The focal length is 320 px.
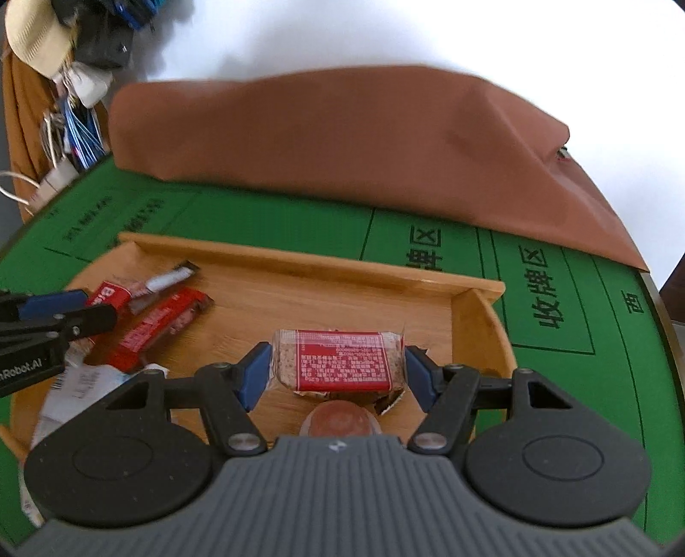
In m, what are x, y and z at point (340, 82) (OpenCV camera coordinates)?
(0.003, -0.249, 0.365)

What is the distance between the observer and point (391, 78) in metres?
0.37

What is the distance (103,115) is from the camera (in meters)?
0.72

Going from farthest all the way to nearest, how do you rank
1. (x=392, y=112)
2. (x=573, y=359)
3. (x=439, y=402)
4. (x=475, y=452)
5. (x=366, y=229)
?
(x=392, y=112), (x=366, y=229), (x=573, y=359), (x=439, y=402), (x=475, y=452)

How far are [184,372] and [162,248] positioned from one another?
138 mm

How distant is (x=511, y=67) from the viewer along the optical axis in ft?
1.87

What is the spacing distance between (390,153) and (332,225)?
115 millimetres

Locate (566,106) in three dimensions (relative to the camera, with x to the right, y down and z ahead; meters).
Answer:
(0.584, -0.426, 0.580)

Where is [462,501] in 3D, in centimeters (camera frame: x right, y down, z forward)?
(2.0, 3.7, 3.9)

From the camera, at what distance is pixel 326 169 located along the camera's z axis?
36.0 centimetres

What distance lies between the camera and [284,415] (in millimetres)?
183

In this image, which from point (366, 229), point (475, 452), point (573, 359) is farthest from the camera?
point (366, 229)

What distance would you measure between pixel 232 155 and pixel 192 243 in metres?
0.17

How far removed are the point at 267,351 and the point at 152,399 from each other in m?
0.06

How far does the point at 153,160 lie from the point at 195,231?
188 millimetres

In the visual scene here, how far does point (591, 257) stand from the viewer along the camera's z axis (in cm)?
29.9

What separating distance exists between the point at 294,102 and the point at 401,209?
195mm

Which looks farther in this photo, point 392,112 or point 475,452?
point 392,112

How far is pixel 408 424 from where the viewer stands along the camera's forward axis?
17.9 centimetres

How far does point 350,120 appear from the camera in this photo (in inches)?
14.40

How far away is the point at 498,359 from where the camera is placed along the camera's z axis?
17.8 cm

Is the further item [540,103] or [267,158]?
[540,103]

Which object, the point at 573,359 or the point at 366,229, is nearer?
the point at 573,359
